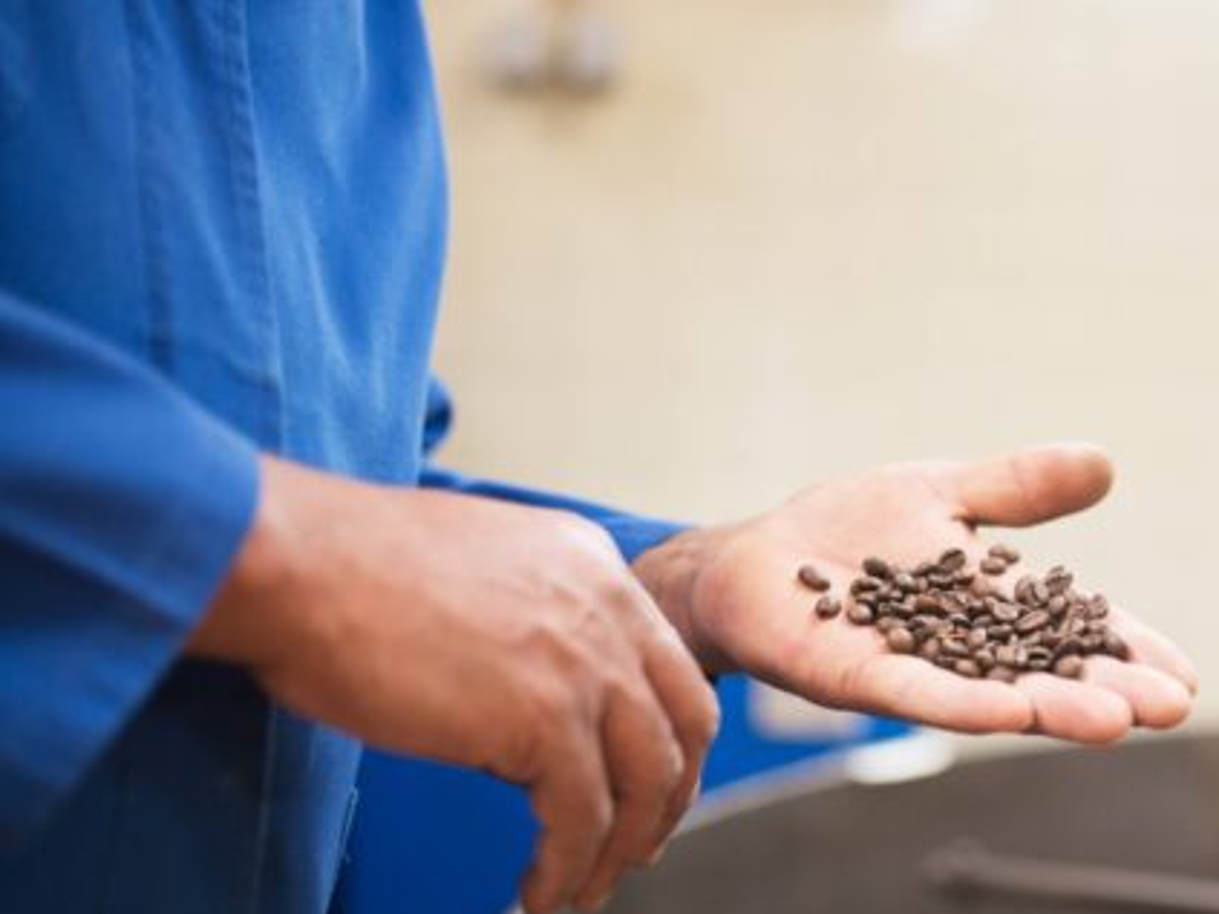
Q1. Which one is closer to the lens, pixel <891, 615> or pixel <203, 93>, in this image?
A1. pixel <203, 93>

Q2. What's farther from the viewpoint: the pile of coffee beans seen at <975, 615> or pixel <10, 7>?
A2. pile of coffee beans seen at <975, 615>

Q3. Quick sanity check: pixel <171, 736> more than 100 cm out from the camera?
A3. no

